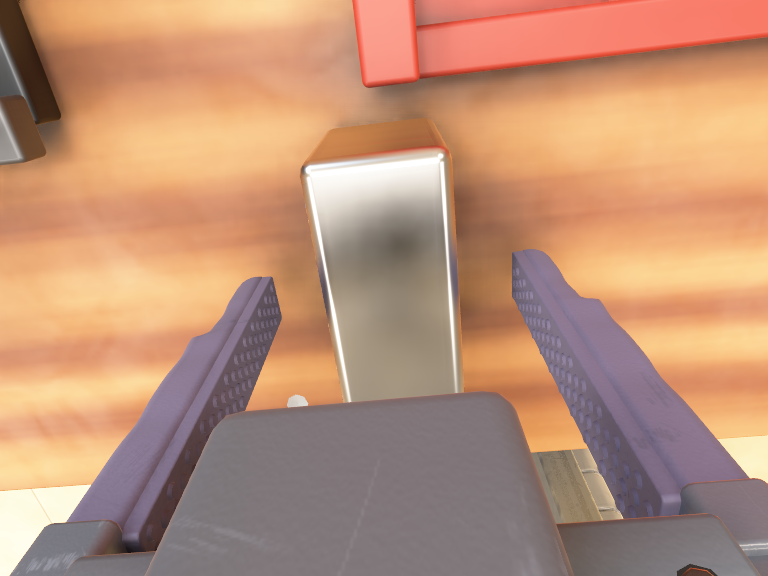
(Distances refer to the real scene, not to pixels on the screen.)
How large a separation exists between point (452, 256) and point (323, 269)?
36 millimetres

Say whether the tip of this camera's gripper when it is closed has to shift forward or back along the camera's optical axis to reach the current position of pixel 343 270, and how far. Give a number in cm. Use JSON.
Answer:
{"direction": "back", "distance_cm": 3.2}

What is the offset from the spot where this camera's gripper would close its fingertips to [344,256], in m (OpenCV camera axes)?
(-0.014, -0.008, -0.034)

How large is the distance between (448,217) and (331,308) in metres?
0.04

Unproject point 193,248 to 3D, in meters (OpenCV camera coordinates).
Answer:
(-0.077, -0.016, 0.199)

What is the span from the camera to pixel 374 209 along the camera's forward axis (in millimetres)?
128

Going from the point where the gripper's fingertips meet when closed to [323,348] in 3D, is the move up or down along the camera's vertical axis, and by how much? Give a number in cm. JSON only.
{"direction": "down", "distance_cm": 2.8}

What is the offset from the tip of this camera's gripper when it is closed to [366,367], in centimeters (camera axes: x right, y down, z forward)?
(-0.9, 2.5, -1.8)

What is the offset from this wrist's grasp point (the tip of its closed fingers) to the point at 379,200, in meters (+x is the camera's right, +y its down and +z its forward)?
(-0.004, -0.022, -0.041)

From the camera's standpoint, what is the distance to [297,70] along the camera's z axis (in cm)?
16.9

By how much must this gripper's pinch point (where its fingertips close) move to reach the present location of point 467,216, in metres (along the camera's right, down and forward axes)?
(0.029, -0.027, 0.022)

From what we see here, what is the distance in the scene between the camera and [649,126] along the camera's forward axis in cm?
17.5

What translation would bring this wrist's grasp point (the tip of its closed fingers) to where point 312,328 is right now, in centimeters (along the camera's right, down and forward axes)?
(-3.4, 1.9, 4.6)

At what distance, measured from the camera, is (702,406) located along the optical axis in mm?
231

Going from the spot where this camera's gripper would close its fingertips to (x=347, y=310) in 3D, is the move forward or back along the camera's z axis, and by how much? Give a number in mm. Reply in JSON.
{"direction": "back", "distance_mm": 27}

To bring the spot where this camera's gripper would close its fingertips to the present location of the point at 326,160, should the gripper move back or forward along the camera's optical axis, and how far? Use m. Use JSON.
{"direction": "back", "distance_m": 0.044}

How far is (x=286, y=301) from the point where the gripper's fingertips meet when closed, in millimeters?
60

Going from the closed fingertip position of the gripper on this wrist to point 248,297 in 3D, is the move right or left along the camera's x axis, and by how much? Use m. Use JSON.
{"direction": "left", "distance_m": 0.045}

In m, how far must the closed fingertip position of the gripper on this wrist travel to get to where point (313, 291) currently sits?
0.05

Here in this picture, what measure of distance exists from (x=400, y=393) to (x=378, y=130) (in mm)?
84
